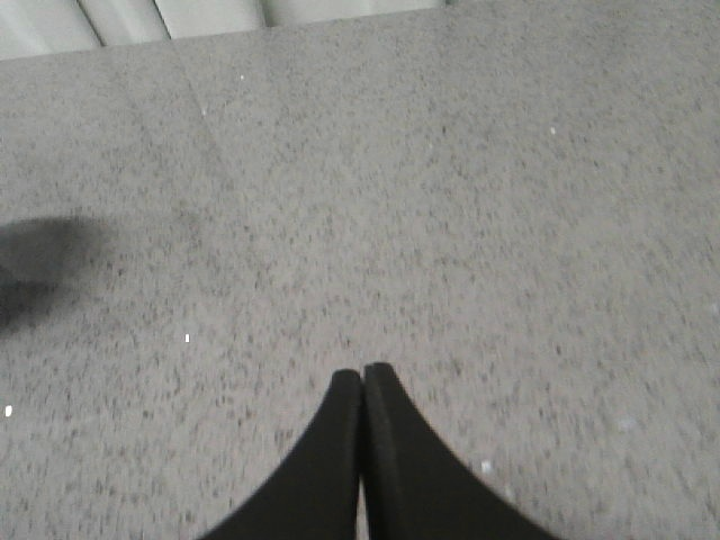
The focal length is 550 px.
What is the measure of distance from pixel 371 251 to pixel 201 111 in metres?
0.217

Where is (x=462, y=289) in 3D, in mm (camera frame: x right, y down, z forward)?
(47, 15, 261)

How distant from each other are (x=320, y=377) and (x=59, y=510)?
11.3cm

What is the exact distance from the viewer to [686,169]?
294 millimetres

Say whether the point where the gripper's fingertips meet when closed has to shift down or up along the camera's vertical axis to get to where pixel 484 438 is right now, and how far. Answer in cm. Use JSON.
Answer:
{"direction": "down", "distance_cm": 3.6}

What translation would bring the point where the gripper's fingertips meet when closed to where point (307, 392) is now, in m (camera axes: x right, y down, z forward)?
(-0.025, 0.025, 0.119)

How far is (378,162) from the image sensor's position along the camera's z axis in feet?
1.126

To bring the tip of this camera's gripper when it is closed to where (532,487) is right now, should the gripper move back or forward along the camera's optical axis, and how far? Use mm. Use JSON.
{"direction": "forward", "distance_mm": 77}

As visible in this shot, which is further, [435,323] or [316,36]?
[316,36]

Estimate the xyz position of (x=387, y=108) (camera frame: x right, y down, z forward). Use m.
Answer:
(0.016, -0.105, 0.386)

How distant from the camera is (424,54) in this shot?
43.1 cm

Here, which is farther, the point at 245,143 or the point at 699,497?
the point at 245,143

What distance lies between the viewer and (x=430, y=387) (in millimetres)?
228

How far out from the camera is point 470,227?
0.289 metres

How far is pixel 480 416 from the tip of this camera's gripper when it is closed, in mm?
112

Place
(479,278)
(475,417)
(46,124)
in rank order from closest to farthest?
(475,417) → (479,278) → (46,124)

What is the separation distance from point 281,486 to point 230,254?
244 mm

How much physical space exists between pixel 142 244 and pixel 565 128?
262 mm

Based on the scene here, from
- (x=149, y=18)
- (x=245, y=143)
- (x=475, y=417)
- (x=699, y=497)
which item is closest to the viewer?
(x=699, y=497)

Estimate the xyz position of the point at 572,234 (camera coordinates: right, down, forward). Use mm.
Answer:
(103, -12, 275)

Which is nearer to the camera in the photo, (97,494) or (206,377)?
(97,494)

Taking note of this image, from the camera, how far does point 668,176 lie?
0.960 ft

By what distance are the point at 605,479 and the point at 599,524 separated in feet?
0.052

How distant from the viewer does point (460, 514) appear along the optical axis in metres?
0.064

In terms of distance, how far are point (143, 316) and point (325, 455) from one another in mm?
230

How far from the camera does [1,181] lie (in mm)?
399

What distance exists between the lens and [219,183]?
354mm
